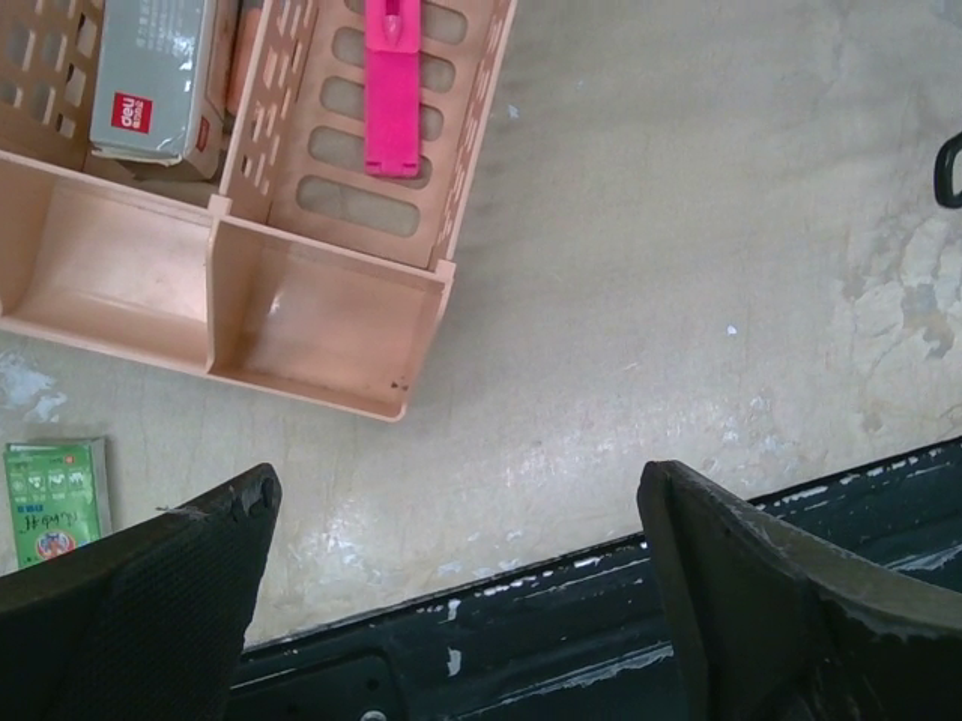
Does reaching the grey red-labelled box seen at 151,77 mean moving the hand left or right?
left

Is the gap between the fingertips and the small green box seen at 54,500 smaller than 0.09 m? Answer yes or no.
no

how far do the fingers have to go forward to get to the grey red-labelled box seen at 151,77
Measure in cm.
15.6

